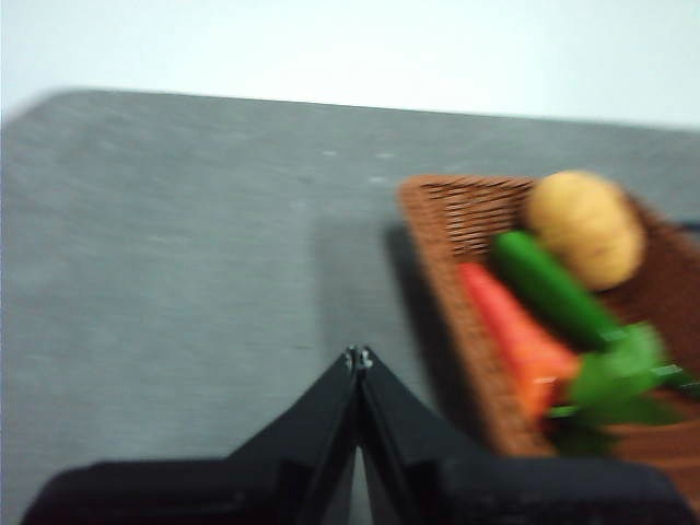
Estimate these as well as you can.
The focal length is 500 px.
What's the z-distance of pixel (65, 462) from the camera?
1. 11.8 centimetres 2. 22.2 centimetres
2.
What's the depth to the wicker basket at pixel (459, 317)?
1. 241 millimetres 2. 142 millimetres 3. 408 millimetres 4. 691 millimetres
1.
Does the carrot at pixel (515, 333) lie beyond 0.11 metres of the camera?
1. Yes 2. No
1.
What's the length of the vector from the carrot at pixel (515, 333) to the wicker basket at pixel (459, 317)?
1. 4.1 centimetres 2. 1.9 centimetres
1.
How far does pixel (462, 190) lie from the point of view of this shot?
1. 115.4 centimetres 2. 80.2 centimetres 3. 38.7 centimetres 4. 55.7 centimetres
3.
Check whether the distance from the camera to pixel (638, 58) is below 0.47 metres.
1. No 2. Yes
1.
